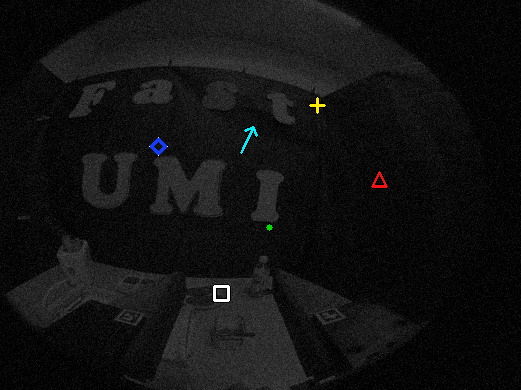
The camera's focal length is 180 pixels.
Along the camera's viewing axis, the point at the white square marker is 0.562 m out.
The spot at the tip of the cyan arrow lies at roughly 0.872 m from the camera.
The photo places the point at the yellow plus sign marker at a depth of 1.045 m.
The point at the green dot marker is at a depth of 0.903 m.
